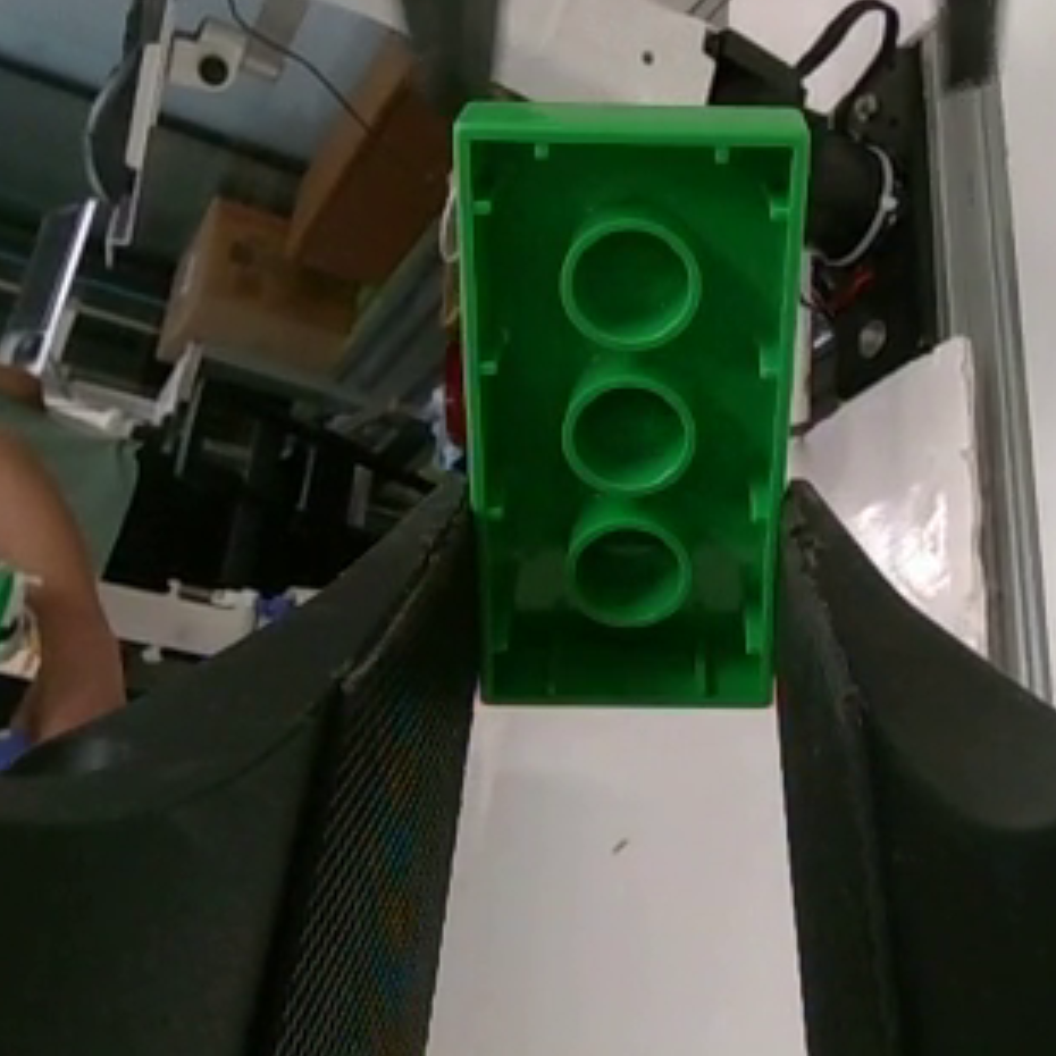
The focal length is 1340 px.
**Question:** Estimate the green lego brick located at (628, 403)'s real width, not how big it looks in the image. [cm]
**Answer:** 3.1 centimeters

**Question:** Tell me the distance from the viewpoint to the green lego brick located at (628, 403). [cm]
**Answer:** 13.2 centimeters

